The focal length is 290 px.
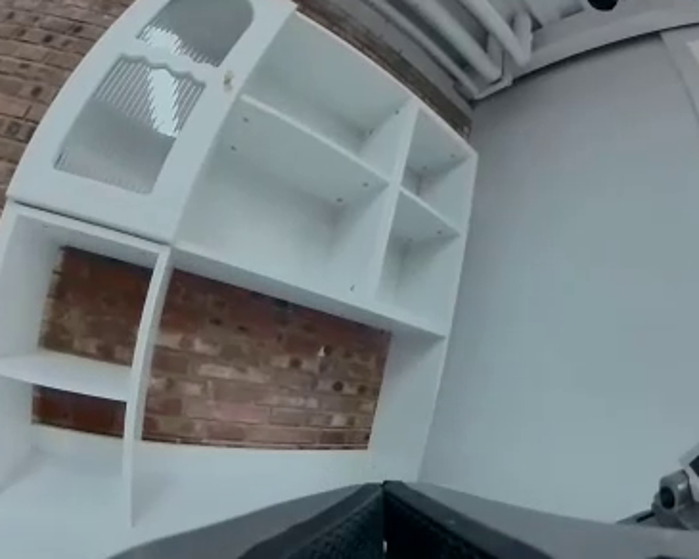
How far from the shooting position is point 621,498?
43.2 centimetres

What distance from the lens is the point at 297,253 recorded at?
2.686 feet

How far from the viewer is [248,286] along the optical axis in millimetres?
700

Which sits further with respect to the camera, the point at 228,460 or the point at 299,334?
the point at 299,334

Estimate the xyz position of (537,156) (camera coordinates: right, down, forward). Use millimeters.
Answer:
(793, -570, 1095)

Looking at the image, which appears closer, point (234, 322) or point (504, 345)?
point (234, 322)

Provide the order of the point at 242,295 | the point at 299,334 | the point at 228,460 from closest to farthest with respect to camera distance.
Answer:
the point at 228,460 < the point at 242,295 < the point at 299,334

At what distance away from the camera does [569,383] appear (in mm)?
699

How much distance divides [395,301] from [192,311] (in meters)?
0.637

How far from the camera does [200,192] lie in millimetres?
692

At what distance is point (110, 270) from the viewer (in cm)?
62.4

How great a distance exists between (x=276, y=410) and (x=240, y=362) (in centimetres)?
19.0

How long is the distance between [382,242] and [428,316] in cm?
30.4

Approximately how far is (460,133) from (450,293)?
1.117 metres

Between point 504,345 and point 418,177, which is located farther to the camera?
point 418,177

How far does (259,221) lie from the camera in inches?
30.31

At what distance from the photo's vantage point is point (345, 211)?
868mm

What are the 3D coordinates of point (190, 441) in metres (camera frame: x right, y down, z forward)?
(-0.449, 0.424, 0.665)

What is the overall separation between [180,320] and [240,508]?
485 mm

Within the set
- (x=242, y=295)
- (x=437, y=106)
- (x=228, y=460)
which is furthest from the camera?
(x=437, y=106)

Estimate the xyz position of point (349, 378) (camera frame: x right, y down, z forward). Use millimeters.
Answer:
(-3, 343, 965)

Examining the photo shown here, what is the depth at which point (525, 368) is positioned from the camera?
2.746 feet

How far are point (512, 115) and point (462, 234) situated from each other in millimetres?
953
